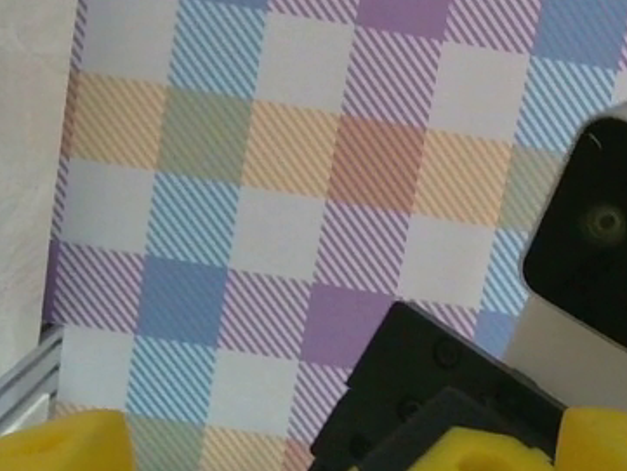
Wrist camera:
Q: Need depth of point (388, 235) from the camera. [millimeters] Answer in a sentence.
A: The z-distance from the camera to point (388, 235) is 702 millimeters.
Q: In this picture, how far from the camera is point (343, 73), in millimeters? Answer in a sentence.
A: Point (343, 73) is at a depth of 669 millimeters.
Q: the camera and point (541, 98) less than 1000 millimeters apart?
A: yes
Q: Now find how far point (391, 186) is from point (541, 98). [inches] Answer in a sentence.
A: Taking depth into account, point (541, 98) and point (391, 186) are 6.8 inches apart.
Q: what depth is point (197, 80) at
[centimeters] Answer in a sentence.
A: The depth of point (197, 80) is 67.7 centimeters.
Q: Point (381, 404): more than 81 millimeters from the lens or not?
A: yes
